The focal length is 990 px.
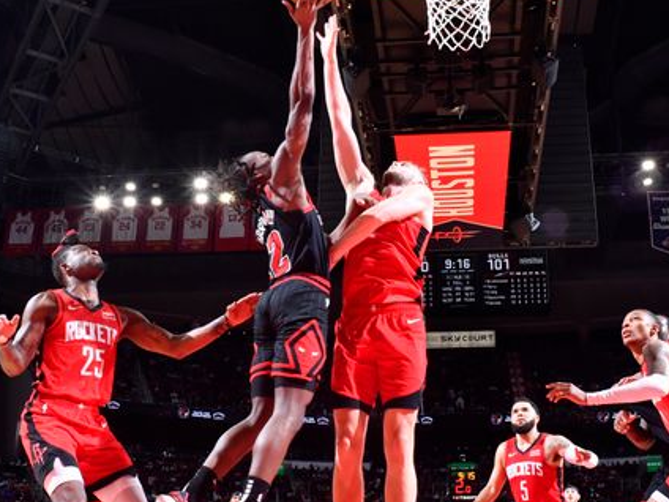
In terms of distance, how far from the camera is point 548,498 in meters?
8.57

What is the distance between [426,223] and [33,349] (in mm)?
2333

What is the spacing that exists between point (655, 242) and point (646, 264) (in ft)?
14.1

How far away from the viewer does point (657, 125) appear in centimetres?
3161

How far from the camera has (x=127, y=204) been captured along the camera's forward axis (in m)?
27.4

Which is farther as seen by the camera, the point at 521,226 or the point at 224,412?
the point at 224,412

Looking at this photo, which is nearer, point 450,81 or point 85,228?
point 450,81

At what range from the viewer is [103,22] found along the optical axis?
26897 millimetres

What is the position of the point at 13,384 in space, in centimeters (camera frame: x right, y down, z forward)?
(-971, 404, 2986)

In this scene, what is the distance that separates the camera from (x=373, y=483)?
30522 mm

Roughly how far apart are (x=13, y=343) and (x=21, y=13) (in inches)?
858

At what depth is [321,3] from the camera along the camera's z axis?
4.64 metres

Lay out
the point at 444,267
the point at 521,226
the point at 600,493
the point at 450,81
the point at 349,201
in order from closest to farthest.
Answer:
the point at 349,201 < the point at 450,81 < the point at 521,226 < the point at 444,267 < the point at 600,493

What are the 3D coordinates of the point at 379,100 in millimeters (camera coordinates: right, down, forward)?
(693, -2309, 15233)

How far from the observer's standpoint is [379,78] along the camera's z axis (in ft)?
47.9

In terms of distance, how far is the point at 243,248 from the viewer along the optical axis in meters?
26.4

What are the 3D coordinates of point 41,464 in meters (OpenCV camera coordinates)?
(-1.55, 1.13, 5.22)

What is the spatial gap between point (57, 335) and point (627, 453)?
28.6m

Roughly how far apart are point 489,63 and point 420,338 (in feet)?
33.6

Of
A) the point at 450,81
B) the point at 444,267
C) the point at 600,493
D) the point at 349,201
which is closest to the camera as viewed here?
the point at 349,201

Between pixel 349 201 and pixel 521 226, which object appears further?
pixel 521 226

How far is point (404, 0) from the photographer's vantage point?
43.2ft

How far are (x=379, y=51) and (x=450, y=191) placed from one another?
3.84 metres
